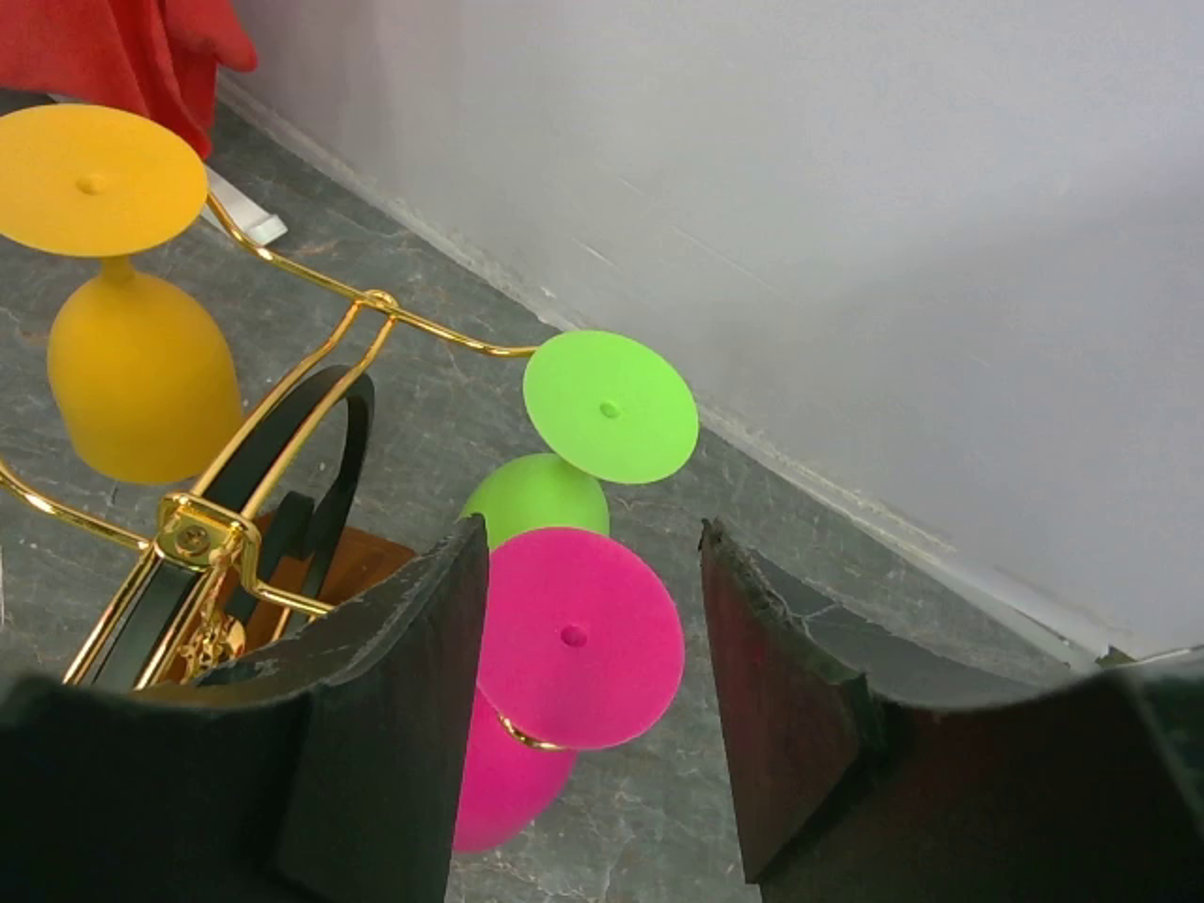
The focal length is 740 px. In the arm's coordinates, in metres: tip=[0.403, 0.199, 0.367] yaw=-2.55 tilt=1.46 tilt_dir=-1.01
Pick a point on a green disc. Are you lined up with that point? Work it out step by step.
Green disc: pixel (612, 409)
Going straight down, the gripper lands at: (501, 663)
Error right in the image ≈ 0.040 m
Error up in the image ≈ 0.110 m
Image right, in the arm's axes = (cos(yaw), sin(yaw)) = (cos(-2.55), sin(-2.55)) = (-0.830, -0.558)
Image up, in the arm's axes = (-sin(yaw), cos(yaw)) = (0.558, -0.830)
Move = error right × image right + error up × image up = 0.040 × (-0.830, -0.558) + 0.110 × (0.558, -0.830) = (0.028, -0.114) m
New position = tip + move = (0.403, 0.199) + (0.028, -0.114) = (0.431, 0.085) m
Distance to move = √(0.028² + (-0.114)²) = 0.117 m
Lined up (within 0.02 m)? 0.117 ≥ 0.02, so no
